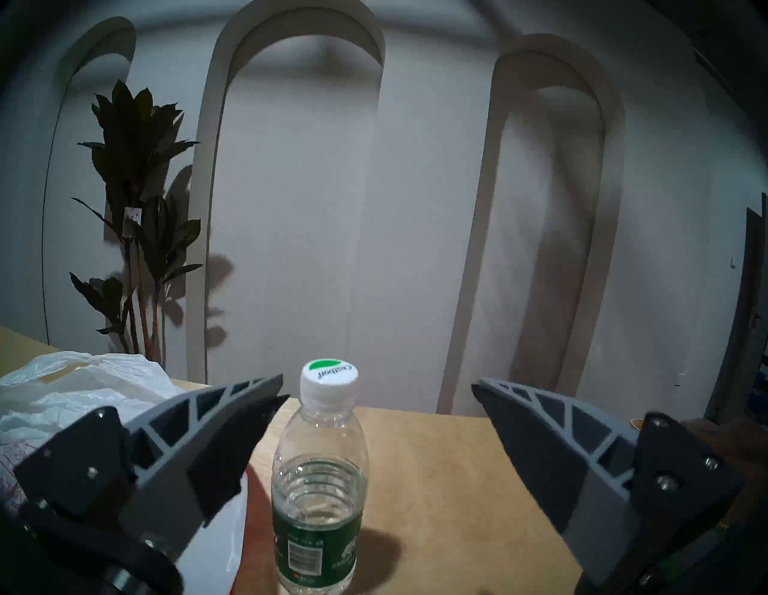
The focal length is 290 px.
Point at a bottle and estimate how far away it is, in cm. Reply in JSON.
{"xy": [321, 455], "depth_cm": 15.7}
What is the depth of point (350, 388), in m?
0.157
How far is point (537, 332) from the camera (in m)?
1.674
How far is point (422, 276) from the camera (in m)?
1.379
